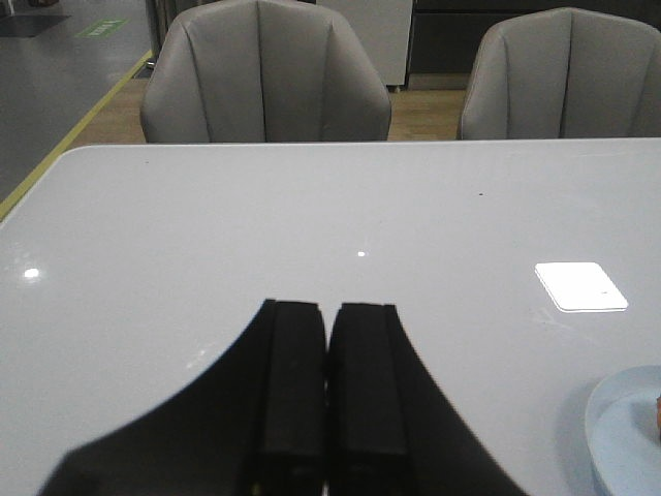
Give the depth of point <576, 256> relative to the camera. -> 0.592 meters.
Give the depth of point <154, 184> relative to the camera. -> 0.718 meters.
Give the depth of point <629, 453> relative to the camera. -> 0.381 meters.
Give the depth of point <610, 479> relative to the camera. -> 0.363 meters.
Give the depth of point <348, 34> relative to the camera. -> 1.042 meters.
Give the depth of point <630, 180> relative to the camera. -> 0.751 meters.
